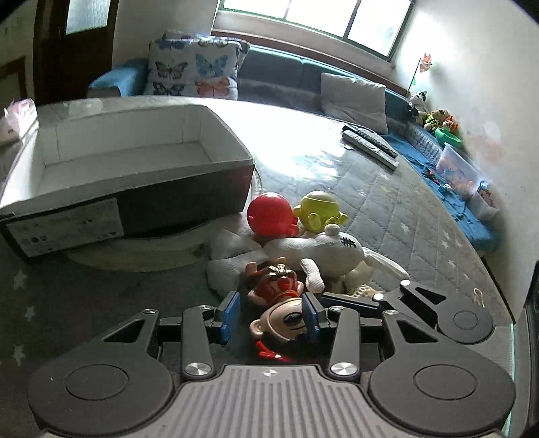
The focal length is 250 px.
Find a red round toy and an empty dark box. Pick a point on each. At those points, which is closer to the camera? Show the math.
Red round toy: at (271, 214), depth ≈ 25.8 cm
Empty dark box: at (125, 168), depth ≈ 30.5 cm
Depths: 25.8 < 30.5
Closer: red round toy
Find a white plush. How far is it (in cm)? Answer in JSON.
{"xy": [323, 249], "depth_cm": 23.7}
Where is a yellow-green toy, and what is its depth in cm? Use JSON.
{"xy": [318, 211], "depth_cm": 27.5}
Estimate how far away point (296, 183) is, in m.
0.377
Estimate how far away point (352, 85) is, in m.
1.634
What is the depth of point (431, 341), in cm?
6.7
